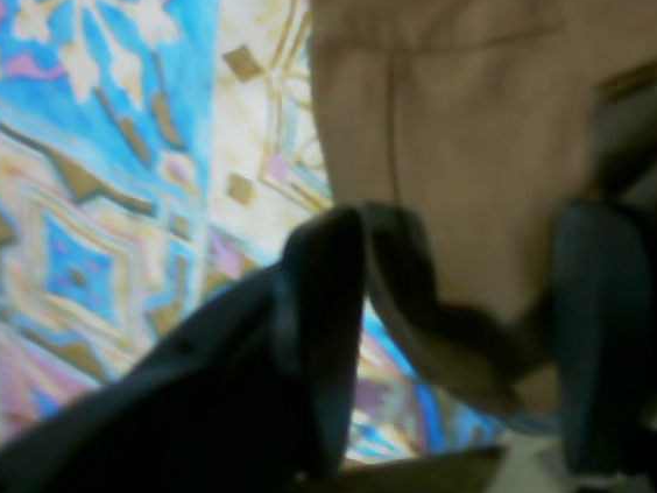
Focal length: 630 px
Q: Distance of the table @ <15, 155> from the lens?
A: 227 mm
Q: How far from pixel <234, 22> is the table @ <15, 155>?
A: 99 mm
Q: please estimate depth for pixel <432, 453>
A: 180 mm
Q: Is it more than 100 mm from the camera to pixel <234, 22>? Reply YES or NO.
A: YES
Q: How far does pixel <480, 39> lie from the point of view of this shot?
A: 118 mm
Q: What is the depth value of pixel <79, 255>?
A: 230 mm
